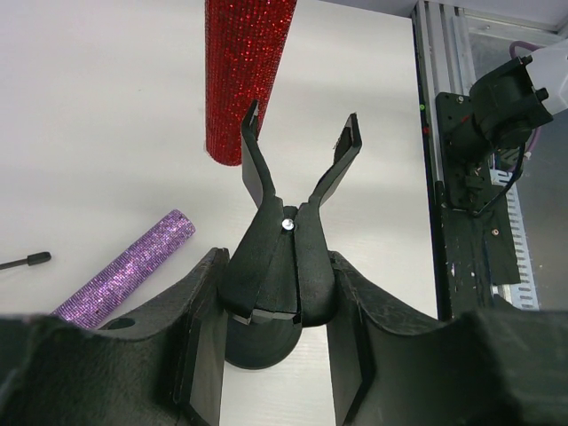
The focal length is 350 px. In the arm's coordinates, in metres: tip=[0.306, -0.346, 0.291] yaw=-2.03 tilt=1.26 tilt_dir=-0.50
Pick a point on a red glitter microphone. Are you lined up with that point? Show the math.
Red glitter microphone: at (245, 30)
Spot straight below the gripper: (276, 257)
Offset right in the picture ≈ -0.017 m
Offset up in the picture ≈ 0.090 m
Picture right, in the arm's axes = (cos(yaw), sin(yaw)) = (cos(-2.03), sin(-2.03)) = (-0.443, -0.896)
Picture up, in the arm's axes = (-sin(yaw), cos(yaw)) = (0.896, -0.443)
Move = offset right · picture right + offset up · picture up = -0.017 · (-0.443, -0.896) + 0.090 · (0.896, -0.443) = (0.088, -0.025) m
Goal = tip + move = (0.306, -0.346) + (0.088, -0.025) = (0.394, -0.371) m
Distance to move = √(0.088² + (-0.025)²) = 0.091 m
Lined up (within 0.02 m)? 0.091 ≥ 0.02, so no
